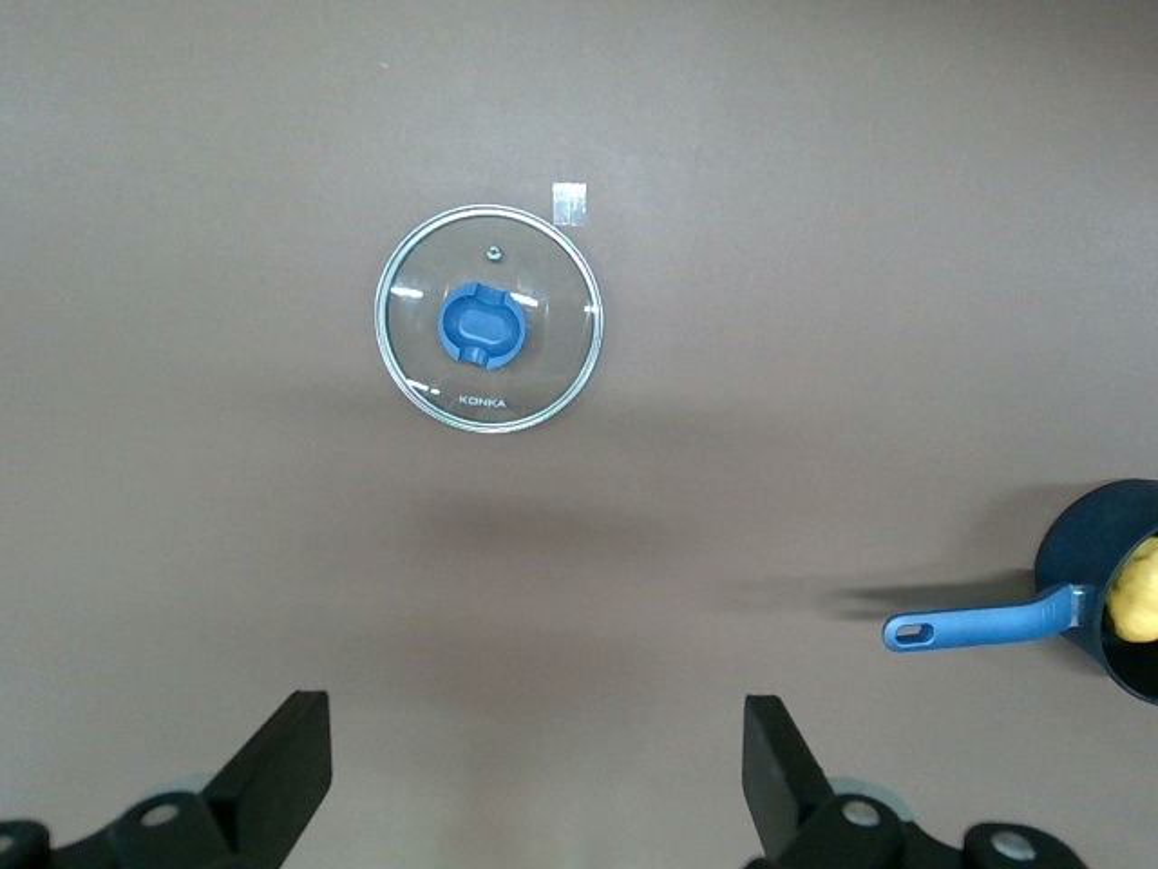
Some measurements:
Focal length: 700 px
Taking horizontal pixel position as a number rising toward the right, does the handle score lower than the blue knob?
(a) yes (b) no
(b) no
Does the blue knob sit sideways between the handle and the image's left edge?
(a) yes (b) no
(a) yes
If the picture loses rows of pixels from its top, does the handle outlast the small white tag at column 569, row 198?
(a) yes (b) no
(a) yes
